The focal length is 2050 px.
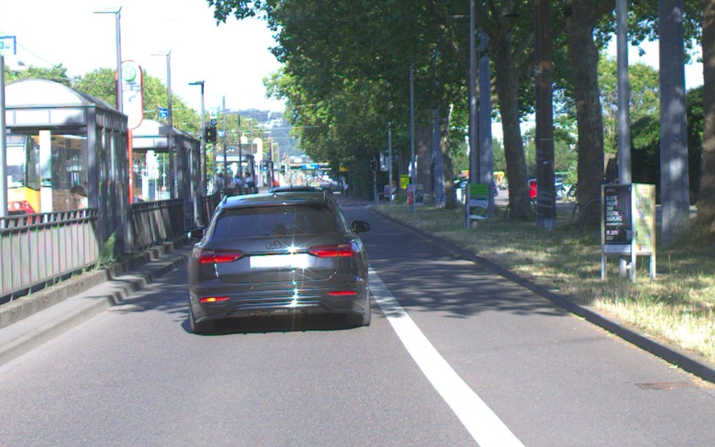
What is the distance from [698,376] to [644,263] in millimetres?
10375

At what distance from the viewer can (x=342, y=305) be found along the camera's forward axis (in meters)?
19.9

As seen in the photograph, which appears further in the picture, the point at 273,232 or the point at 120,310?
the point at 120,310

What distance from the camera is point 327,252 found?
1988 cm

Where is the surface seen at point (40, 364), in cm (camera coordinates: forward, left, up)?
(1836, 285, -126)

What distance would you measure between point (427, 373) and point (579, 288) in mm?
8312

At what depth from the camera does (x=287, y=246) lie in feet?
65.2

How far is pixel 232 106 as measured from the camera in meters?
74.9

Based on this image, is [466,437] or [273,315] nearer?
[466,437]

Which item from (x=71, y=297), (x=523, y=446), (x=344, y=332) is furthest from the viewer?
(x=71, y=297)

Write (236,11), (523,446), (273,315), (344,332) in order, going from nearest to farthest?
(523,446) < (273,315) < (344,332) < (236,11)

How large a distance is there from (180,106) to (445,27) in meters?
25.3

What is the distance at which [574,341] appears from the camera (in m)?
19.1

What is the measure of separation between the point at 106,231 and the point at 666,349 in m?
14.8

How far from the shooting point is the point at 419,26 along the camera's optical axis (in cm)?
7191

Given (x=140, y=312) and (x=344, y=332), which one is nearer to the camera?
(x=344, y=332)

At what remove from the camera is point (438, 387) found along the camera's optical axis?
50.3ft

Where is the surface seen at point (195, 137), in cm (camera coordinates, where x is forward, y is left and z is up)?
(5269, 417, 220)

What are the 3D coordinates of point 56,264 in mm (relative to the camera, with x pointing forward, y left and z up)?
(25376, 3741, -503)

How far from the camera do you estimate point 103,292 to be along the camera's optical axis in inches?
1131

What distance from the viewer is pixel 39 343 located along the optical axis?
1958 centimetres

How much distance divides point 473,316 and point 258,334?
2920 millimetres

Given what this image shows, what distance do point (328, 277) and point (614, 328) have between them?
9.44 feet
